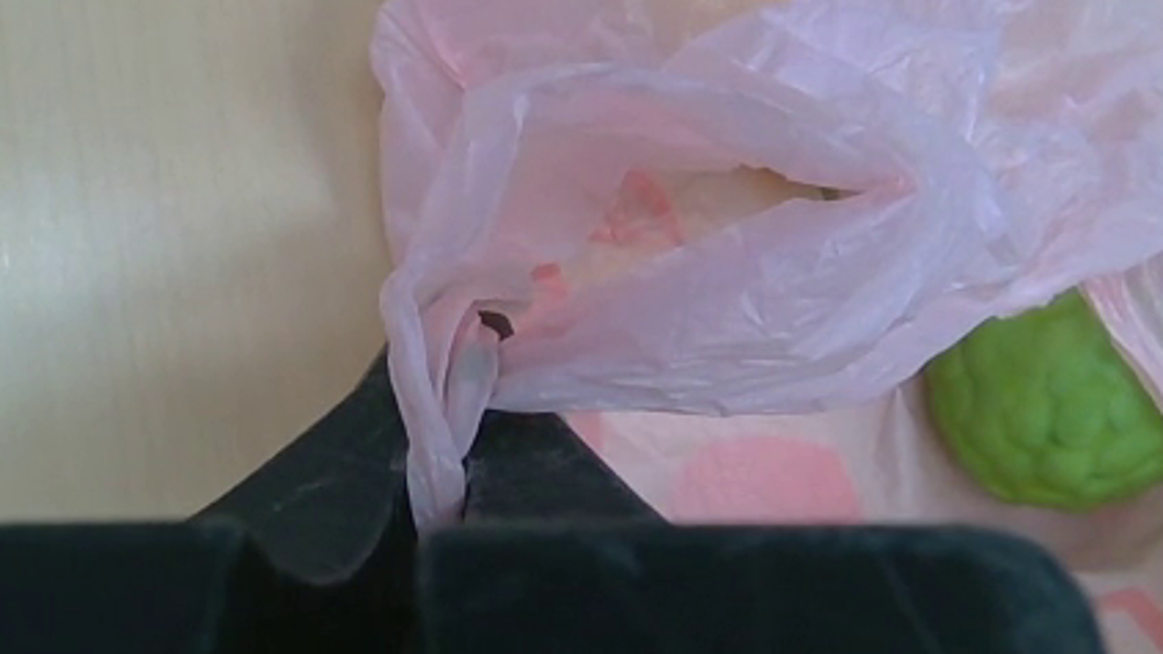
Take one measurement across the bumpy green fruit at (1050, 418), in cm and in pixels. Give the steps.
Physical span ≈ 5.3 cm
Opposite edges: (968, 474), (1128, 367)
Span in the image = √((1128 − 968)² + (474 − 367)²) = 192 px
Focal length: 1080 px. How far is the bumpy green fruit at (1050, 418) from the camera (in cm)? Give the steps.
Depth = focal length × physical span / span in the image = 1080 × 5.3 / 192 = 29.8 cm
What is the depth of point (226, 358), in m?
0.265
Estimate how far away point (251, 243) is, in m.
0.271
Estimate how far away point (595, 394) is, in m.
0.121
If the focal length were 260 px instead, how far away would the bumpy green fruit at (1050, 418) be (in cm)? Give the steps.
Depth = focal length × physical span / span in the image = 260 × 5.3 / 192 = 7.2 cm
